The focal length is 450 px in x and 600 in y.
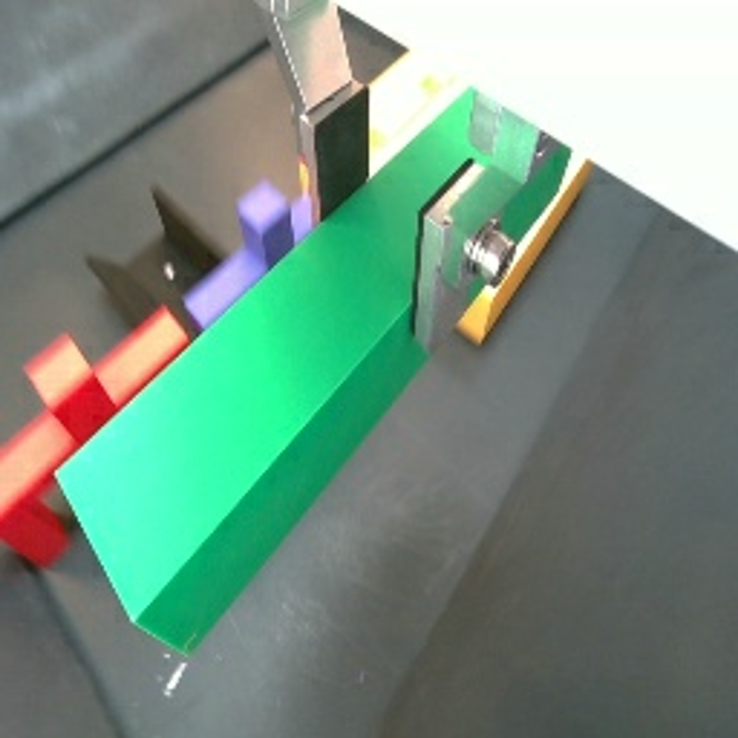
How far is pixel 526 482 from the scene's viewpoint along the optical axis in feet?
1.110

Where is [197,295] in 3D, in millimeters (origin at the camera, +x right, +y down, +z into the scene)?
(-130, -44, 358)

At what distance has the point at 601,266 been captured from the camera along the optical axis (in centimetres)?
46.1

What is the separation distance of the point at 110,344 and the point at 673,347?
47.8 cm

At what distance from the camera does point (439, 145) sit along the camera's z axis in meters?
0.157

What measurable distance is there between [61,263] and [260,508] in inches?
18.47

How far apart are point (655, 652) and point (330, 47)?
0.238 metres

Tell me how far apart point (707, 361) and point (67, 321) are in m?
0.539

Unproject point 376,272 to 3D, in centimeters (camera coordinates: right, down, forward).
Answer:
(0.5, -2.1, 13.2)

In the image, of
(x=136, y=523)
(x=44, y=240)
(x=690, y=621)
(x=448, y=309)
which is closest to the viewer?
(x=136, y=523)

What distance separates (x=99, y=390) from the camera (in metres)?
0.300

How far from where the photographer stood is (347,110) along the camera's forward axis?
129mm

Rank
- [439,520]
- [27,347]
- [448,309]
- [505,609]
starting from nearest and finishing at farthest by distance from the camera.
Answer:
[448,309] < [505,609] < [439,520] < [27,347]

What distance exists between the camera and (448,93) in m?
0.506

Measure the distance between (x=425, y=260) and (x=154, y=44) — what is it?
0.609 m

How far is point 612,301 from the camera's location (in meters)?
0.428

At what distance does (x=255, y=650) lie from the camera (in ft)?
1.013

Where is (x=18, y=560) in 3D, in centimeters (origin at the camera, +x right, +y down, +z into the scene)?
(-25.0, 10.5, 32.6)

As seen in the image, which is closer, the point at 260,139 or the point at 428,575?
the point at 428,575

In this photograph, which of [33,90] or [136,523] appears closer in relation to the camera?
[136,523]

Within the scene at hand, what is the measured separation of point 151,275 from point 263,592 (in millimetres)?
270

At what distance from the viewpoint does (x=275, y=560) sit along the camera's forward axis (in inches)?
13.18

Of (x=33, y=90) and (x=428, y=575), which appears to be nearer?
(x=428, y=575)
